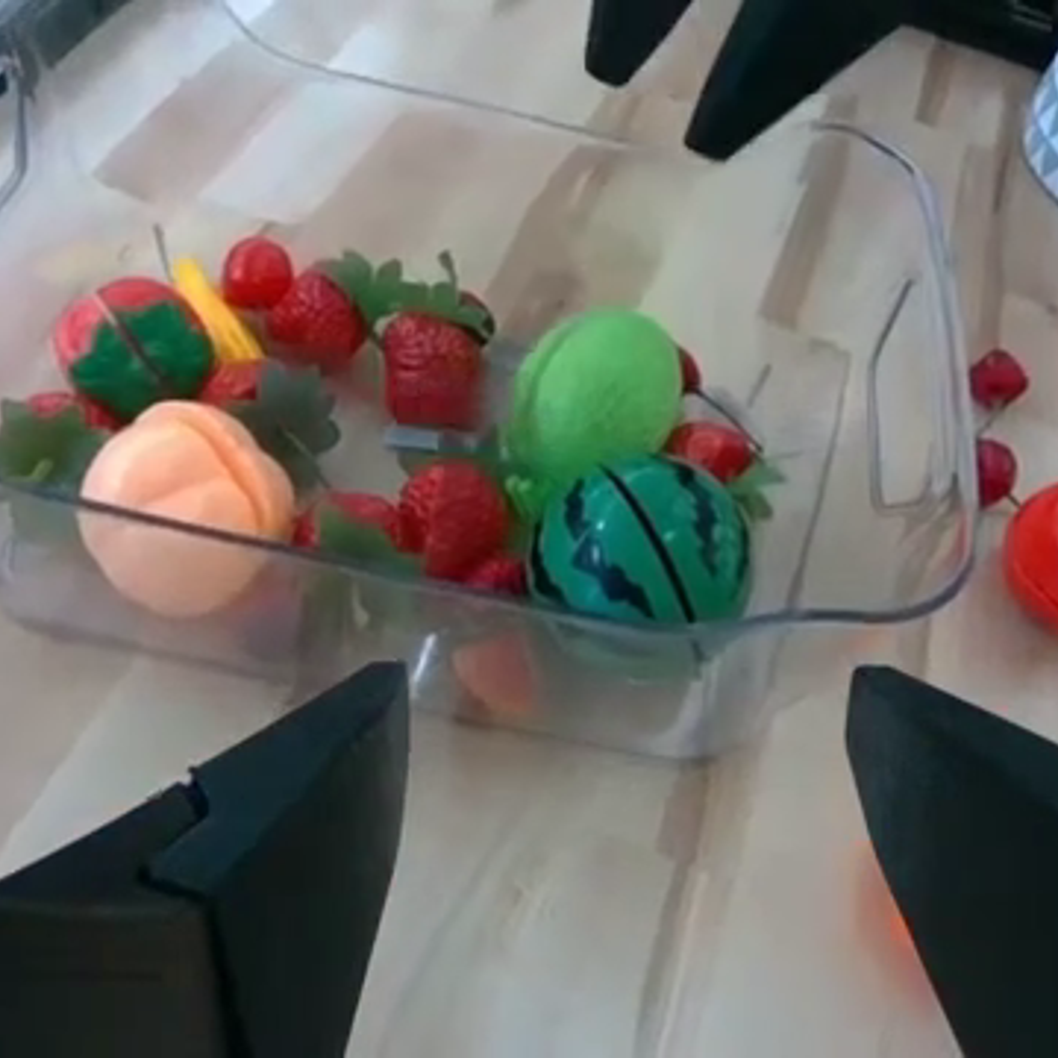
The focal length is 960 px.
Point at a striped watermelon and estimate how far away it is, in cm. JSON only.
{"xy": [636, 545], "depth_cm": 23.7}
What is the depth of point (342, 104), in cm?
41.5
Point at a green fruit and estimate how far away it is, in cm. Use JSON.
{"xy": [595, 389], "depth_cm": 28.5}
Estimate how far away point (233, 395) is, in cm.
27.6
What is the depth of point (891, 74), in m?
0.50
